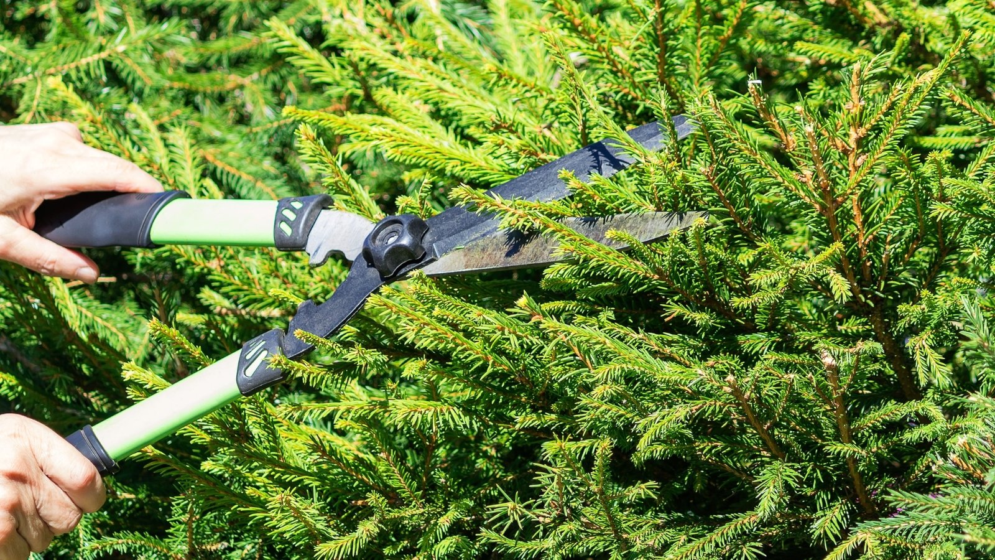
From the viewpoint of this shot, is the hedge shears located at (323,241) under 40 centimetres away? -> No
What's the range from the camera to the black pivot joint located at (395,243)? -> About 82 centimetres
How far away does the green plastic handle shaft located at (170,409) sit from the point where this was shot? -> About 81 centimetres
